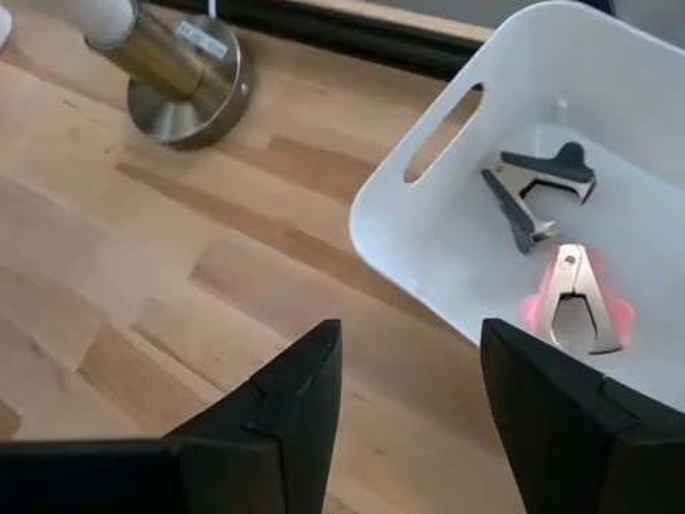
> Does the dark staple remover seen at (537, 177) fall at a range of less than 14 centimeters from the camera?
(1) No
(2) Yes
(1)
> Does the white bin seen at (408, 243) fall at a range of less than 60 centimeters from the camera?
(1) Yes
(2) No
(1)
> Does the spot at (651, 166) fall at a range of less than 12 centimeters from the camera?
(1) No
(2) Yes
(1)
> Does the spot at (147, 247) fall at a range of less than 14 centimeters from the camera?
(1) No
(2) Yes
(1)
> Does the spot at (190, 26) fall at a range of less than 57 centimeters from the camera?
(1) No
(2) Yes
(2)
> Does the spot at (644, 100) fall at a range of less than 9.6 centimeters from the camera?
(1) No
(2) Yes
(1)
